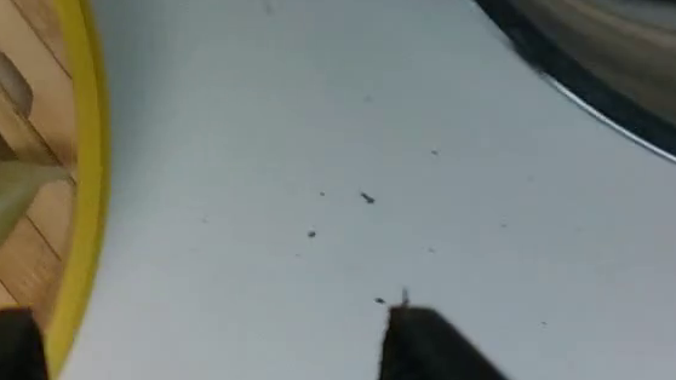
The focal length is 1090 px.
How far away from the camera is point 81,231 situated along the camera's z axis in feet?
0.80

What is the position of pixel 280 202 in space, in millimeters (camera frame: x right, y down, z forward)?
(-16, 4, 299)

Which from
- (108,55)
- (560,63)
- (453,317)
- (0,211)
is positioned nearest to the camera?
(560,63)

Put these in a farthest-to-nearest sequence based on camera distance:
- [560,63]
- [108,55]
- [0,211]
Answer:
[108,55], [0,211], [560,63]

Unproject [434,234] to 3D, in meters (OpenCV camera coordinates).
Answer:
(0.026, 0.012, 0.312)

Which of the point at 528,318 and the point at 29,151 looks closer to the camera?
the point at 29,151

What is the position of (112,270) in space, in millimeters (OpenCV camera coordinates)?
(-60, 22, 288)

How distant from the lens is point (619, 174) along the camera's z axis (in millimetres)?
329

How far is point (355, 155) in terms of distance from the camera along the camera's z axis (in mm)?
304

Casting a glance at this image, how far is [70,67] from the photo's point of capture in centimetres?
24.0

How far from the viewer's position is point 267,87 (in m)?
0.30

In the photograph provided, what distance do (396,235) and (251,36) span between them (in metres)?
0.07

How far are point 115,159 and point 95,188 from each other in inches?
1.76

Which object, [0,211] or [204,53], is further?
[204,53]

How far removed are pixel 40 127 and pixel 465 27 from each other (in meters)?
0.12

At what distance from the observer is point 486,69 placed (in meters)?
0.31

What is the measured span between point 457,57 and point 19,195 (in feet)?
0.42

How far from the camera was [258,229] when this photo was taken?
29.8 cm

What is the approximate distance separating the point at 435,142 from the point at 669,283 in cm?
8.3

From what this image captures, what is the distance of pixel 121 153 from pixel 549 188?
0.12m

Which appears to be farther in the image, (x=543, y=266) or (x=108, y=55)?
(x=543, y=266)

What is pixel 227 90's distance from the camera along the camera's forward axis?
0.963 ft

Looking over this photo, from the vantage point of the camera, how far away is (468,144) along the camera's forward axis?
31.3 cm
